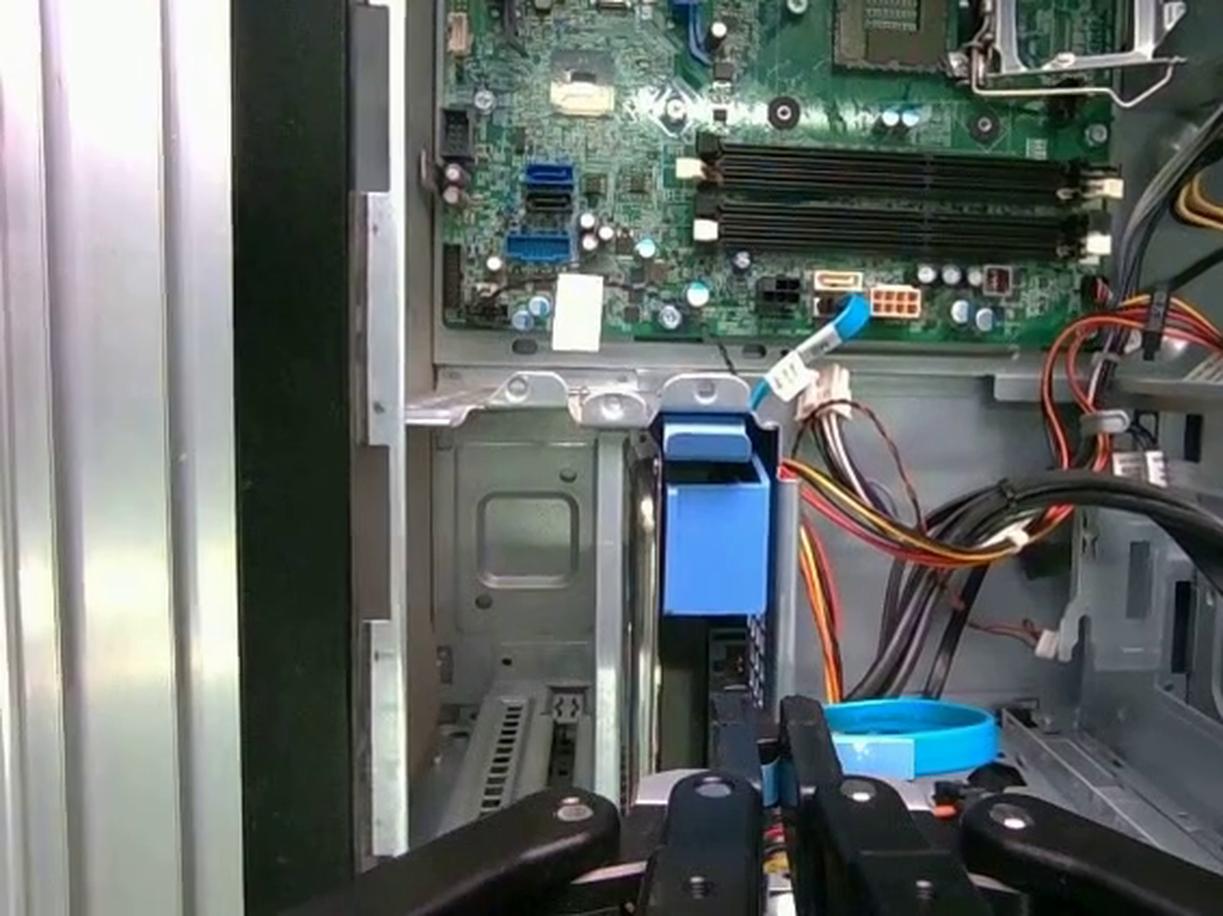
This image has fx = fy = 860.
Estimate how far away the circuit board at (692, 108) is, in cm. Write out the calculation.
Real size ≈ 24.3 cm
Edge pixels: (442, 106), (1109, 113)
Apparent size = √((1109 - 442)² + (113 - 106)²) = 667 px
Distance from the camera = focal length × real size / apparent size = 860 × 24.3 / 667 = 31.3 cm
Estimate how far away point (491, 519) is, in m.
0.319
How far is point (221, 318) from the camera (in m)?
0.142
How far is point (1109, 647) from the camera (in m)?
0.287
